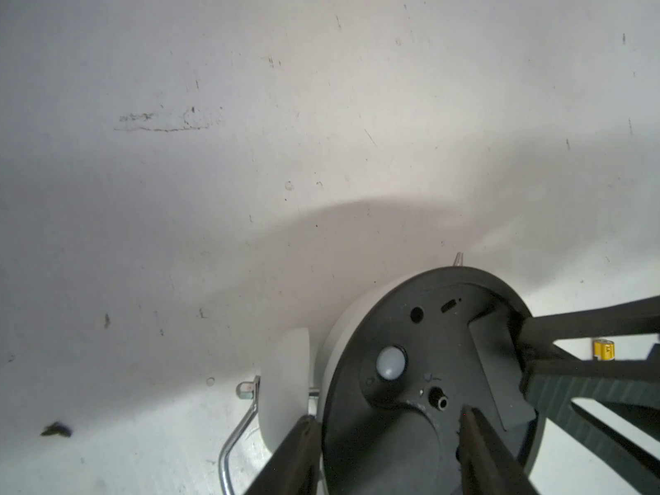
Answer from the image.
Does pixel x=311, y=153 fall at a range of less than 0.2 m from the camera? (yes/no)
yes
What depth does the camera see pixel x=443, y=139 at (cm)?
Roughly 18.0 cm from the viewpoint.
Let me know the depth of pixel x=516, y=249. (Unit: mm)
Depth: 192 mm.
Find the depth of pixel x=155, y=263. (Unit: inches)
Roughly 5.3 in.
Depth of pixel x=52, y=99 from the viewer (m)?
Approximately 0.130 m.
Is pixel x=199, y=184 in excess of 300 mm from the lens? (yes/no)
no
